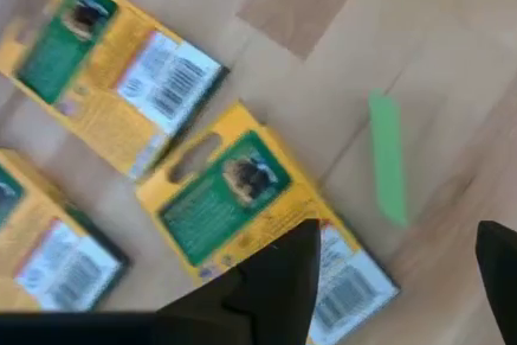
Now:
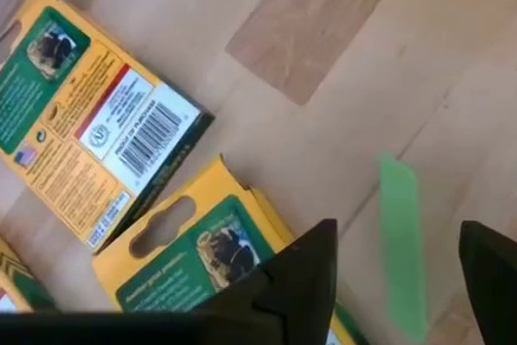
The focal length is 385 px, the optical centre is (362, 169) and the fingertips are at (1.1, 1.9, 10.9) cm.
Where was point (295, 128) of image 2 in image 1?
[298, 77]
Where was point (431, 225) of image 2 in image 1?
[408, 150]
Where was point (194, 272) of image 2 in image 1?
[222, 192]
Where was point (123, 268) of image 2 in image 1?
[161, 192]
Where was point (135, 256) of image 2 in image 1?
[171, 182]
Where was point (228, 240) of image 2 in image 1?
[250, 165]
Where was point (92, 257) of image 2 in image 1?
[133, 186]
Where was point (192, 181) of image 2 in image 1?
[217, 121]
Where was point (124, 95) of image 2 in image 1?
[154, 53]
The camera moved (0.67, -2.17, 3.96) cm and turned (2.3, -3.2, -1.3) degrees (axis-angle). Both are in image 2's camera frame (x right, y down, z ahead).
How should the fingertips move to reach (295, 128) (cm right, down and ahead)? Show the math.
Same point in image 1: (298, 77)
Lens distortion: small
Without the rotation = (298, 77) rotated by (-2.3, 3.2, 1.3) degrees = (322, 93)
Shift in y = 93 - 128 = -35 px
Pixels from centre = 93 - 169 = -76 px
Depth = (focal length · move down - pixels from centre · move ahead) / shift = (385 · (-2.17) - (-76) · 3.96) / (-35) = (-835.45 - (-300.96)) / (-35) = -534.49 / (-35) = 15.3 cm
Right of the camera = (x - centre x) · depth / focal length = (295 - 362) · 15.3 / 385 = -2.7 cm
Down from the camera = (y - centre y) · depth / focal length = (128 - 169) · 15.3 / 385 = -1.6 cm
Offset = (right, down, depth) - fingertips = (-2.7, -1.6, 15.3) - (1.1, 1.9, 10.9) = (-3.8, -3.5, 4.4) cm
Would the fingertips close on that exact spot? no
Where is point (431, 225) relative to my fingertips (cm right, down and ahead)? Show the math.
Same point in image 1: (408, 150)
Lens distortion: small
Without the rotation = (408, 150) rotated by (-2.3, 3.2, 1.3) degrees = (430, 167)
Shift in y = 167 - 225 = -58 px
Pixels from centre = 167 - 169 = -2 px
Depth = (focal length · move down - pixels from centre · move ahead) / shift = (385 · (-2.17) - (-2) · 3.96) / (-58) = (-835.45 - (-7.92)) / (-58) = -827.53 / (-58) = 14.3 cm
Right of the camera = (x - centre x) · depth / focal length = (431 - 362) · 14.3 / 385 = 2.6 cm
Down from the camera = (y - centre y) · depth / focal length = (225 - 169) · 14.3 / 385 = 2.1 cm
Offset = (right, down, depth) - fingertips = (2.6, 2.1, 14.3) - (1.1, 1.9, 10.9) = (1.5, 0.2, 3.4) cm
Would the fingertips close on that exact spot? no
